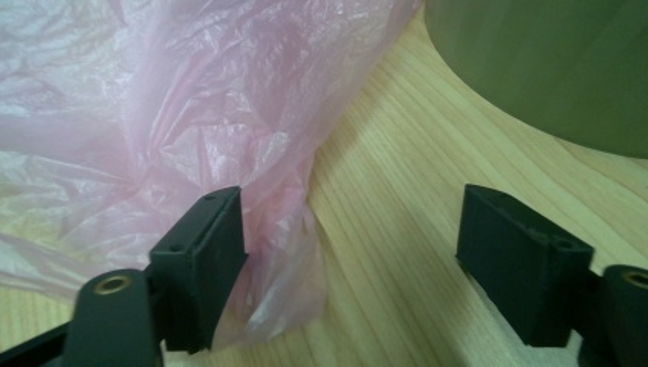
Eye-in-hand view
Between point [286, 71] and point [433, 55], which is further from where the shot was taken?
point [433, 55]
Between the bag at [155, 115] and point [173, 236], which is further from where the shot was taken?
the bag at [155, 115]
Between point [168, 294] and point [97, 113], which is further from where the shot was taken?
point [97, 113]
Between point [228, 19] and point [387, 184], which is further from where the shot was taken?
point [228, 19]
